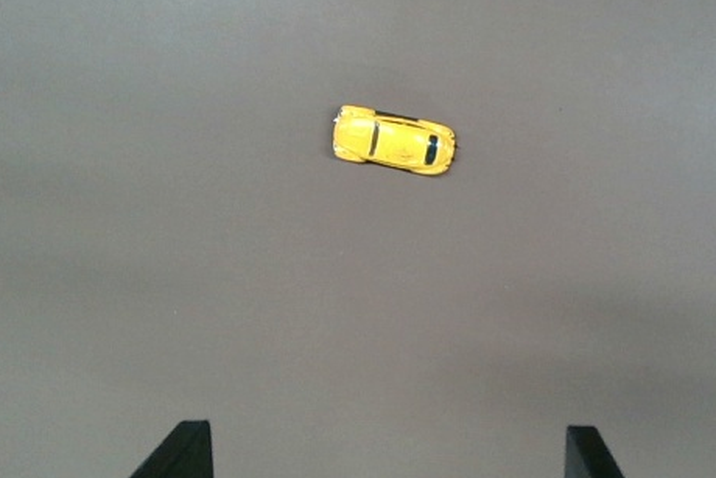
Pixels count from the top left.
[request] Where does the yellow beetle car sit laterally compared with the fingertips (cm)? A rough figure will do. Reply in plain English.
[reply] It's 4 centimetres to the left.
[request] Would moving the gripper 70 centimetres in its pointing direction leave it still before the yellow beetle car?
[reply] nope
